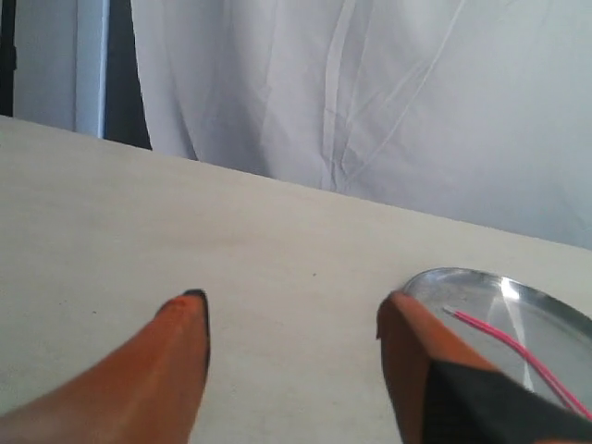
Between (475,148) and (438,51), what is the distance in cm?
18.6

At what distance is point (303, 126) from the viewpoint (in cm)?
81.5

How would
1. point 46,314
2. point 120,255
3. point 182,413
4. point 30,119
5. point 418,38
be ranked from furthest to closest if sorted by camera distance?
point 30,119, point 418,38, point 120,255, point 46,314, point 182,413

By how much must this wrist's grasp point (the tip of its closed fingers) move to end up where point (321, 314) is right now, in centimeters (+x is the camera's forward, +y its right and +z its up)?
(32.2, 2.4, -7.9)

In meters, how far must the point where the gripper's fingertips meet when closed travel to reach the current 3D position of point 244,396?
0.251

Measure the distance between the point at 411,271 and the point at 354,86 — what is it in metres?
0.364

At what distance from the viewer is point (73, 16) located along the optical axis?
97.4cm

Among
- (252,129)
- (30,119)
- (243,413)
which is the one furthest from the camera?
(30,119)

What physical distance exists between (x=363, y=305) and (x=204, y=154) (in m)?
0.518

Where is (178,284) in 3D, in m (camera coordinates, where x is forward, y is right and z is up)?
(0.432, -0.110, -0.079)

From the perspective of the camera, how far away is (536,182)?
0.826 meters

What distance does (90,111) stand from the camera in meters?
1.075

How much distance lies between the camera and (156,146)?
32.69 inches

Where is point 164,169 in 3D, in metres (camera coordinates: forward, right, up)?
(0.639, -0.183, 0.044)

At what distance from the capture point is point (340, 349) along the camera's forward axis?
407mm

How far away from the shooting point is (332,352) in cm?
40.0

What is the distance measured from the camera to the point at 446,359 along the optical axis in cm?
8.4

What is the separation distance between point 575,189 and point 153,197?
723 millimetres

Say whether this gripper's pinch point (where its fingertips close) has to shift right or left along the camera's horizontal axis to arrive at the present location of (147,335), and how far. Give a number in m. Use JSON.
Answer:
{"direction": "left", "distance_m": 0.031}

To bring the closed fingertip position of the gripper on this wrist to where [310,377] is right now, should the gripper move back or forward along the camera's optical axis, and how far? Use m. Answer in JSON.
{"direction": "forward", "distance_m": 0.251}

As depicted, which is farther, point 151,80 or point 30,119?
point 30,119

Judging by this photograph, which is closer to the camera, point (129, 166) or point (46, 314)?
point (46, 314)

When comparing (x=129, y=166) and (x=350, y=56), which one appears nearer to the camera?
(x=129, y=166)

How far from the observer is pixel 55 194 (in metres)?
0.519

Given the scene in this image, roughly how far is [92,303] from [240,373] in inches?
5.52

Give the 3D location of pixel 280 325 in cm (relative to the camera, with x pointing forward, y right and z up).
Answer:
(41.7, -1.3, -11.3)

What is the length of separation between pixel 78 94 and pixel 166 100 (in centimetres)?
35.7
